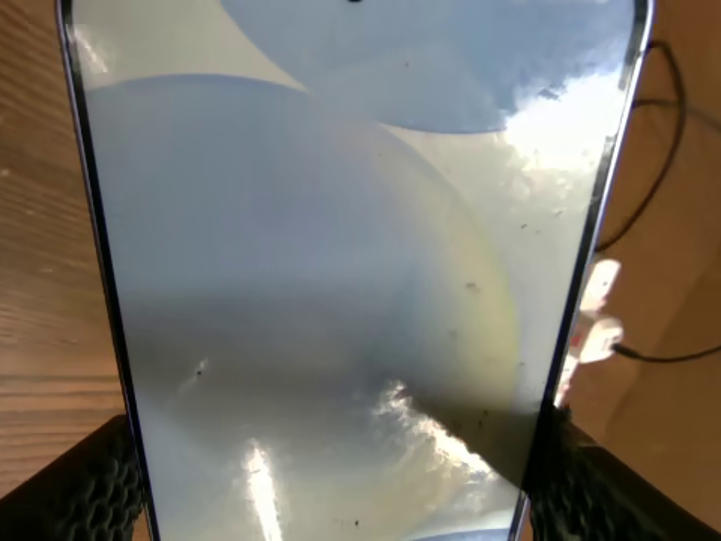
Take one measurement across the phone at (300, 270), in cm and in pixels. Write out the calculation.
Real size: about 7.6 cm
Edges: (102, 270), (585, 270)
Apparent size = 585 - 102 = 483 px
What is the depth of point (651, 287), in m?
0.675
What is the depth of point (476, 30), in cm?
6.3
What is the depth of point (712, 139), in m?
0.599
